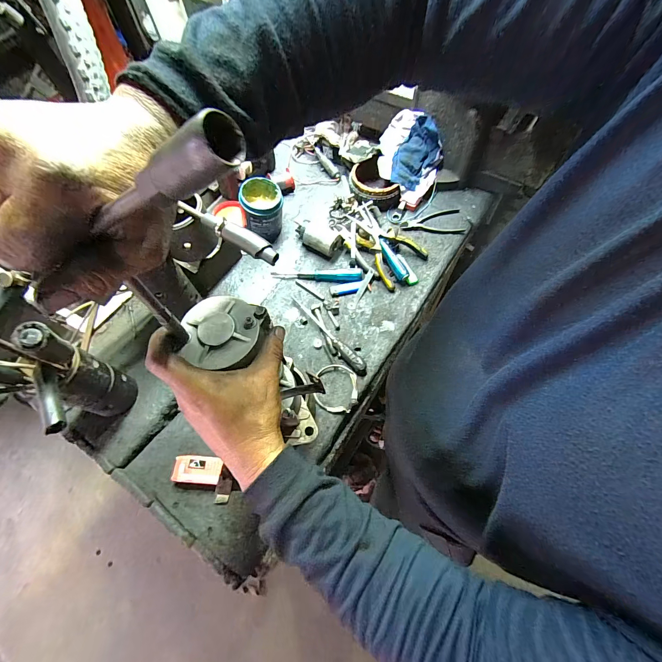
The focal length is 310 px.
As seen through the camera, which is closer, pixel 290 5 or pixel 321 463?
pixel 290 5

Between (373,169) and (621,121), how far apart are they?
650 millimetres

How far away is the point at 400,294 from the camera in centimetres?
67.5

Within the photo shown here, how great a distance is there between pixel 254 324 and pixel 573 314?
0.252 meters

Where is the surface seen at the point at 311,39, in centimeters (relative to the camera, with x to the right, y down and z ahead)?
(-1.4, -20.4, 21.7)

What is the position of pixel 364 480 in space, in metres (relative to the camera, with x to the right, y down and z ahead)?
(0.131, 0.575, 1.192)

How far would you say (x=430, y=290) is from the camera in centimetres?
67.8

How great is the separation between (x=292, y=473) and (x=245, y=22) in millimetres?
328

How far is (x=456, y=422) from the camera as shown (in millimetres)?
288

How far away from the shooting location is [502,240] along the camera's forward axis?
25.7 centimetres

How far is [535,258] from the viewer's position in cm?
22.8

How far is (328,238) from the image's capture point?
68.7cm

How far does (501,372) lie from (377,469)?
1.094 metres

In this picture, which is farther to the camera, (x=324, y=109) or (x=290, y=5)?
(x=324, y=109)

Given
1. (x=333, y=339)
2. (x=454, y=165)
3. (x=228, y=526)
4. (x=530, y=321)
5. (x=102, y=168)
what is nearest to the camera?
(x=102, y=168)

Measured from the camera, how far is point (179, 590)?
3.499ft

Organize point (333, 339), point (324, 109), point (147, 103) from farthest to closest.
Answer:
point (333, 339), point (324, 109), point (147, 103)

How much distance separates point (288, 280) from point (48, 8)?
482 millimetres

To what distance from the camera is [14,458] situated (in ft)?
3.879

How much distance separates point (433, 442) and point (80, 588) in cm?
143.1

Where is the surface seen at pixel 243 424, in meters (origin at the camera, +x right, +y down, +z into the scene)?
(-0.078, 0.083, 0.275)

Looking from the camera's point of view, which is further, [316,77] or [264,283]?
[264,283]

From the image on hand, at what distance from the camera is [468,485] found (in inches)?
11.54
